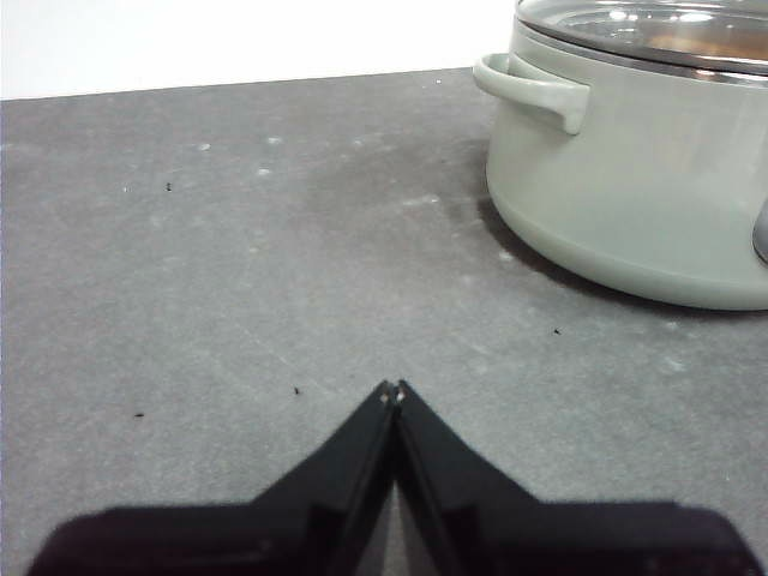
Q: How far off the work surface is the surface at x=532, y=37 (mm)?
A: 134
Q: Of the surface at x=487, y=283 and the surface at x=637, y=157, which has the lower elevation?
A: surface at x=487, y=283
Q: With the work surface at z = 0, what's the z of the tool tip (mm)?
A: 100
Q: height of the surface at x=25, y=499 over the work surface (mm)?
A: 0
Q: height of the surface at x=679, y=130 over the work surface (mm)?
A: 111
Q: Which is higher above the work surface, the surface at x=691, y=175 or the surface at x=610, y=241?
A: surface at x=691, y=175
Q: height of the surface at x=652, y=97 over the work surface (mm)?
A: 123
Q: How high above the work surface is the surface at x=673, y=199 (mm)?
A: 78
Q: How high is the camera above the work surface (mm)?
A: 201
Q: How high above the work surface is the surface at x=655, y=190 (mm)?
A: 80
